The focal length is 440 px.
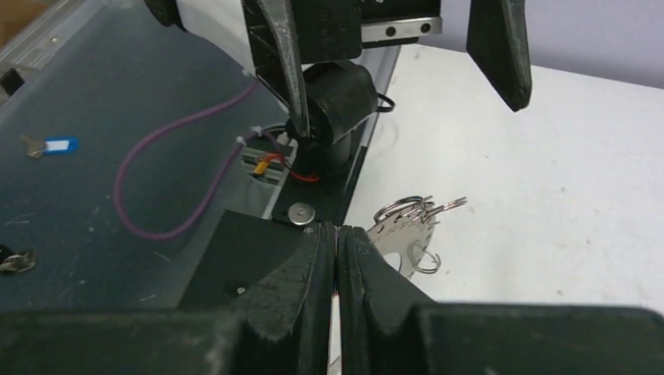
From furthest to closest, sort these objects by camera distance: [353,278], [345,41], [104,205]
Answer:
[104,205] → [345,41] → [353,278]

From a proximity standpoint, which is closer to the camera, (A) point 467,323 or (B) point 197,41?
(A) point 467,323

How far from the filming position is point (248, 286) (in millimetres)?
458

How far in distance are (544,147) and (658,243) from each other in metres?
0.17

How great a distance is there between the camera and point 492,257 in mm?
477

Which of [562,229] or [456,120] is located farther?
[456,120]

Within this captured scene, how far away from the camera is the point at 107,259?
481mm

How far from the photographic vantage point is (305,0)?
0.23 m

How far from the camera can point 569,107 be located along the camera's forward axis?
60.7 centimetres

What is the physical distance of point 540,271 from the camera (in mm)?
467

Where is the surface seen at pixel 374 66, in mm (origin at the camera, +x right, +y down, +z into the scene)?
(64, -181, 658)

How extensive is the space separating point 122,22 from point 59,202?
35.2 cm

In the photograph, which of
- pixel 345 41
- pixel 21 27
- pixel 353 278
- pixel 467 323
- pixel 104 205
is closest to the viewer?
pixel 467 323

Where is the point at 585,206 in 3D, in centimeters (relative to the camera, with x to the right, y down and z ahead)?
(30.0, 2.2, 51.2)

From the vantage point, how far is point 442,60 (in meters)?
0.67

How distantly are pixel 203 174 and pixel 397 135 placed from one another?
0.825 ft

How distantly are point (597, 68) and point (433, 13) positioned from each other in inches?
21.15

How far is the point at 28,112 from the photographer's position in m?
0.61

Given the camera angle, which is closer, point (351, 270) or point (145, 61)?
point (351, 270)

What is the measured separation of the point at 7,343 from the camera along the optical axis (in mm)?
33

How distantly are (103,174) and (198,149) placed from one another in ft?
0.38

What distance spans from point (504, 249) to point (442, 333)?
0.49 meters

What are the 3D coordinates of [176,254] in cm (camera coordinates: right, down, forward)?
(-16.7, 7.2, 48.4)
